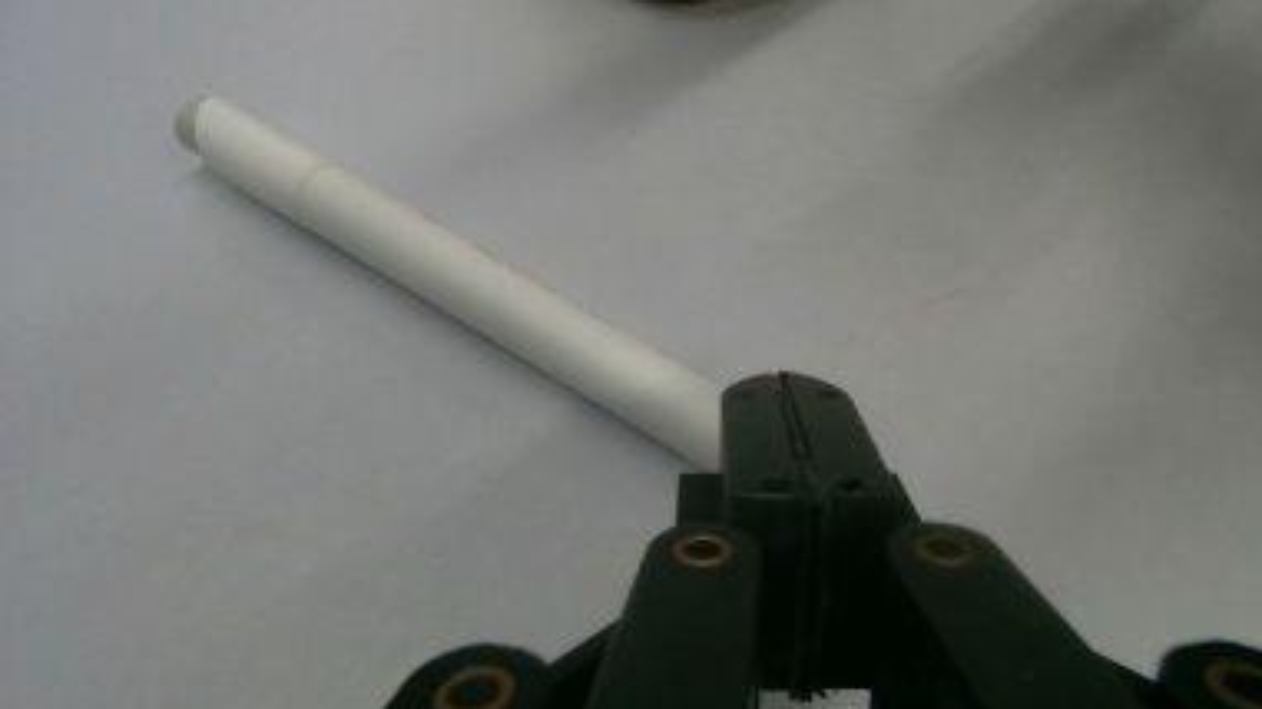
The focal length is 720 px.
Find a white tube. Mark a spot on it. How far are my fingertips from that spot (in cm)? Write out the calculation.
Where the fingertips would meet: pixel (764, 442), depth ≈ 11.4 cm
White tube: pixel (581, 352), depth ≈ 11.9 cm
Forward = object depth - fingertip depth = 11.9 - 11.4 = 0.5 cm
Right of the fingertips ≈ -3.0 cm
Down from the fingertips ≈ -1.4 cm
Total distance = √(forward² + right² + down²) = √(0.5² + (-3.0)² + (-1.4)²) = 3.3 cm
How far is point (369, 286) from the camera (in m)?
0.126
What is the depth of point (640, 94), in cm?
15.4
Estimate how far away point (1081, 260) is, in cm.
15.2
